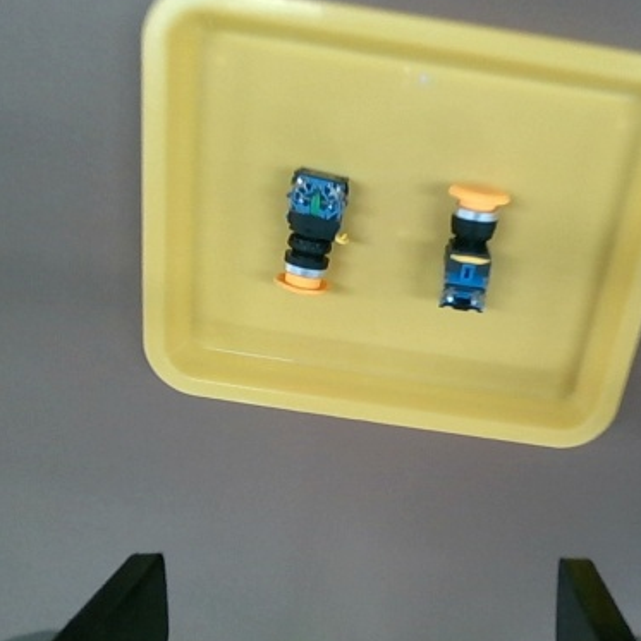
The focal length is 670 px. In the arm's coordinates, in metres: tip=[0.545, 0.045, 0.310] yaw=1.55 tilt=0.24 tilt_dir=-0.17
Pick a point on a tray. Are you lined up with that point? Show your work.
Tray: pixel (265, 85)
Where the gripper would land: (408, 258)
Error right in the image: about -0.088 m
Error up in the image: about 0.114 m
Image right, in the arm's axes = (cos(yaw), sin(yaw)) = (cos(1.55), sin(1.55)) = (0.021, 1.000)
Image up, in the arm's axes = (-sin(yaw), cos(yaw)) = (-1.000, 0.021)
Move = error right * image right + error up * image up = -0.088 * (0.021, 1.000) + 0.114 * (-1.000, 0.021) = (-0.116, -0.086) m
Goal = tip + move = (0.545, 0.045) + (-0.116, -0.086) = (0.429, -0.041) m
Distance to move = sqrt((-0.116)^2 + (-0.086)^2) = 0.144 m
Lined up (within 0.02 m)? 0.144 >= 0.02, so no
